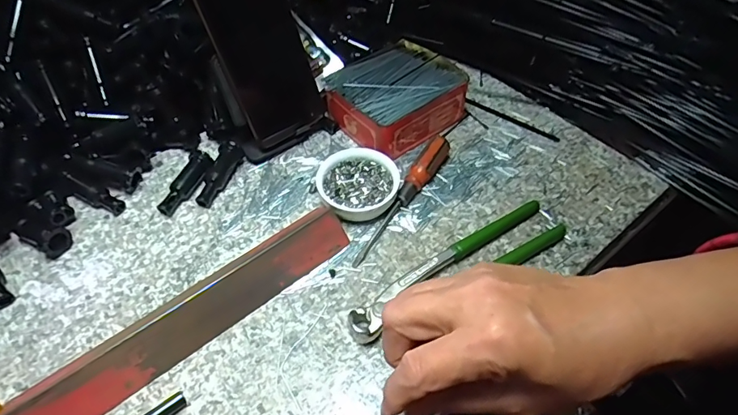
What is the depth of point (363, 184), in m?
0.412
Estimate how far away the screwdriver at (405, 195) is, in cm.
41.8
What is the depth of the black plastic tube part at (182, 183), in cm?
43.1
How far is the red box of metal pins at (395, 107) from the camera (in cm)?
48.7
